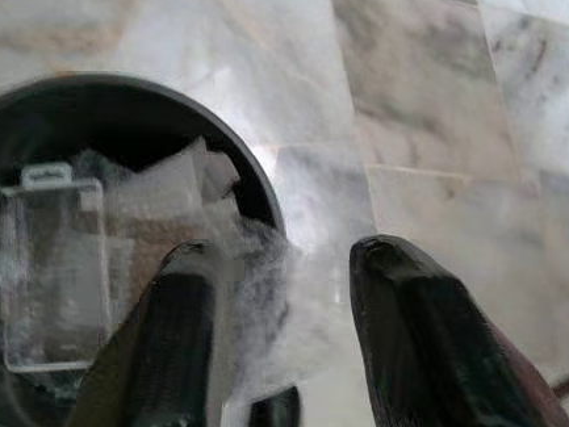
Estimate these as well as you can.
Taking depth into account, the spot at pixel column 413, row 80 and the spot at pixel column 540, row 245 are 35 centimetres apart.
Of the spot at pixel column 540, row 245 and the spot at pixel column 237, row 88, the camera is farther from the spot at pixel column 540, row 245.
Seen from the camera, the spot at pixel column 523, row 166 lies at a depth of 96 centimetres.
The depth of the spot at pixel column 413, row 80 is 91 centimetres.
